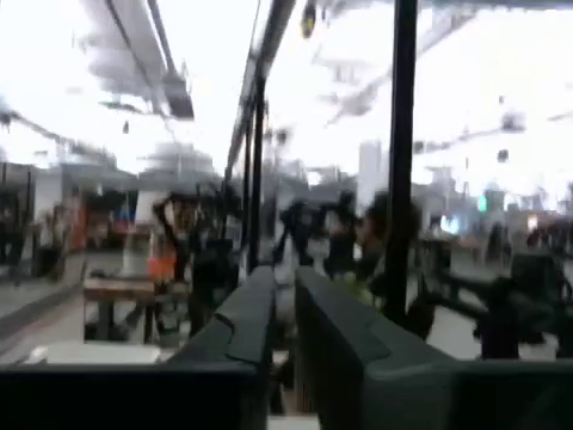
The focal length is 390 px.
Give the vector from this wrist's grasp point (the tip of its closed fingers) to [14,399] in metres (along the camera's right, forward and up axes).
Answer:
(-0.025, -0.078, 0.003)

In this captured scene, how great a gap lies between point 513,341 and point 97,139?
4.523m

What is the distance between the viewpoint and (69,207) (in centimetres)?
427.8

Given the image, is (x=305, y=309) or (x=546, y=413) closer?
(x=546, y=413)

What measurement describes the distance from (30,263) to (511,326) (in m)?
4.881

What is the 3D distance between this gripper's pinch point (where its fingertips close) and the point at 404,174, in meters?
0.685

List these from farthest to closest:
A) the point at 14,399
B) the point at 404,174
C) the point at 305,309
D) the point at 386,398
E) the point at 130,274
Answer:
the point at 130,274, the point at 404,174, the point at 305,309, the point at 386,398, the point at 14,399

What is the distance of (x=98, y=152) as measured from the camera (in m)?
4.284

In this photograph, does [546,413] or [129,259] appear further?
[129,259]

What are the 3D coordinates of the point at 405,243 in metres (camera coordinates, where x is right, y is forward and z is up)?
(0.226, 0.766, -0.054)

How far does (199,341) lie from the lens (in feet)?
0.204

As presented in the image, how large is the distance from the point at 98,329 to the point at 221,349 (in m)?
1.912

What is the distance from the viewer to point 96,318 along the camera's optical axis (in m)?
1.690

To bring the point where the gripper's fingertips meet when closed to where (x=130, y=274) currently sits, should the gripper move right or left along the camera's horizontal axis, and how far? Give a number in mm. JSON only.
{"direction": "left", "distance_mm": 818}

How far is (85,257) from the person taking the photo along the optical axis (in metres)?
4.279

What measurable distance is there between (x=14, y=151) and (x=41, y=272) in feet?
4.760

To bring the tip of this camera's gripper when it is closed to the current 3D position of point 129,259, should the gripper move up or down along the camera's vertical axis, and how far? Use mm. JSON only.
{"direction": "down", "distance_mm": 216}

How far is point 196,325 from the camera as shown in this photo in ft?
2.324

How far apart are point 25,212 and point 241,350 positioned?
5.179 m

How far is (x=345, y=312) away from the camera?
0.250 ft

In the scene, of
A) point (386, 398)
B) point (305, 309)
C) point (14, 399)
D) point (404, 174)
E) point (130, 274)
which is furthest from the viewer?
point (130, 274)

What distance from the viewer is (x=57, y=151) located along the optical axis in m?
4.262

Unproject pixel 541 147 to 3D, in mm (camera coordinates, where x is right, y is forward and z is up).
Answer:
(2085, 3347, 554)

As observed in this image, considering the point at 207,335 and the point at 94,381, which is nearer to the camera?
the point at 94,381

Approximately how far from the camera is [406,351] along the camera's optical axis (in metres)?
0.062

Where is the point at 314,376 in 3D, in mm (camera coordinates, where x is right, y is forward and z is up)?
(6, 83, -34)

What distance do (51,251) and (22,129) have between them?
1463mm
